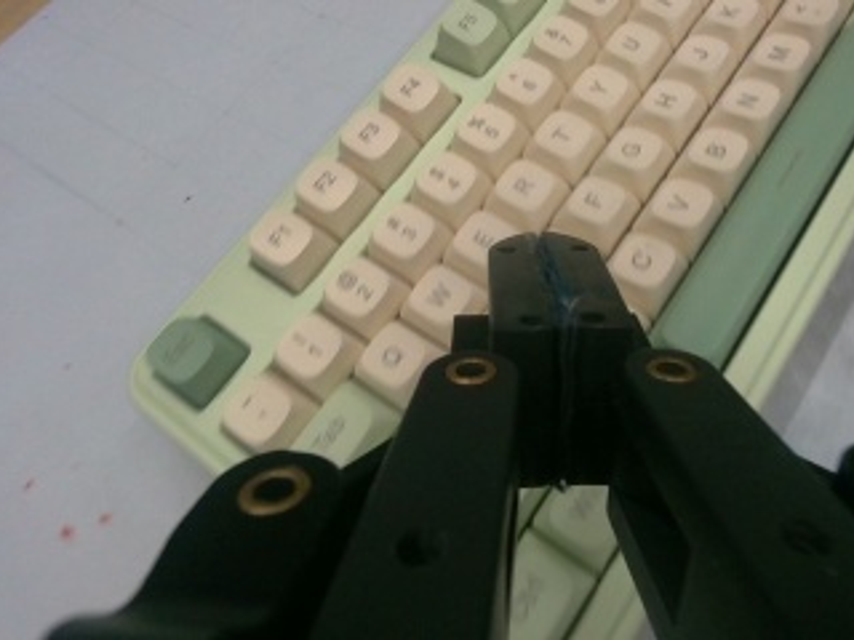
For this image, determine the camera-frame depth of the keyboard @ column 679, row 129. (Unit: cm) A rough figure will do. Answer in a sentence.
The keyboard @ column 679, row 129 lies at roughly 15 centimeters from the camera.
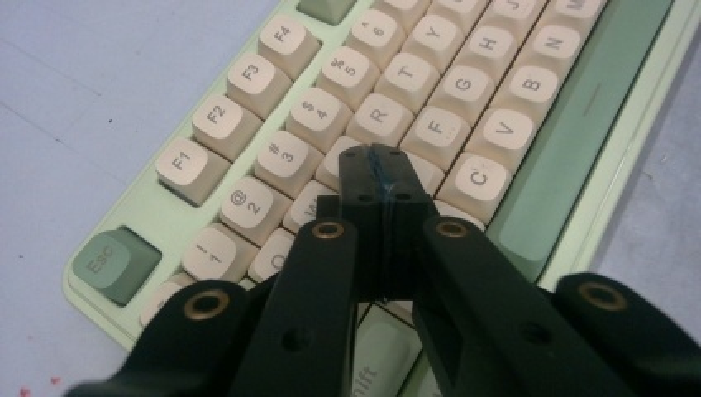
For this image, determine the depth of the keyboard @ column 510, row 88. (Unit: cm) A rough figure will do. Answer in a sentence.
The keyboard @ column 510, row 88 lies at roughly 12 centimeters from the camera.
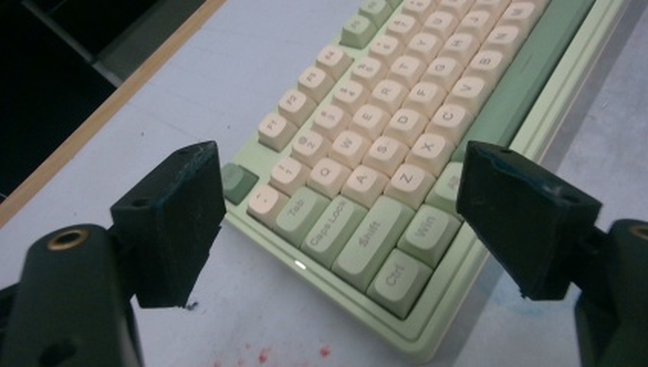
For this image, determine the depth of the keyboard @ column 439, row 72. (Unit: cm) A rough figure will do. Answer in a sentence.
The keyboard @ column 439, row 72 lies at roughly 17 centimeters from the camera.
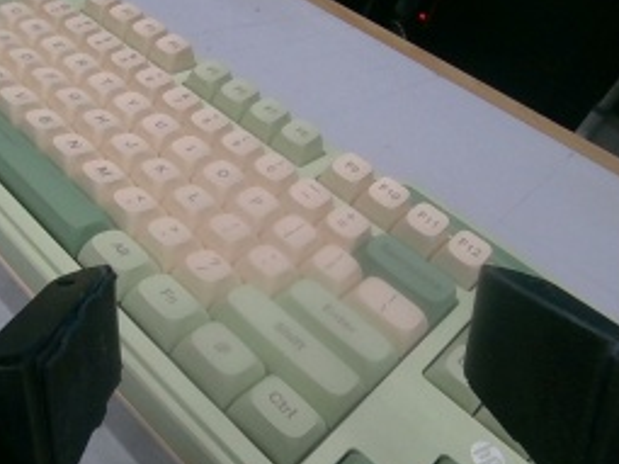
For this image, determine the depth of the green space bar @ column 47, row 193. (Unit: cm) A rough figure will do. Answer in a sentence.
The green space bar @ column 47, row 193 lies at roughly 18 centimeters from the camera.
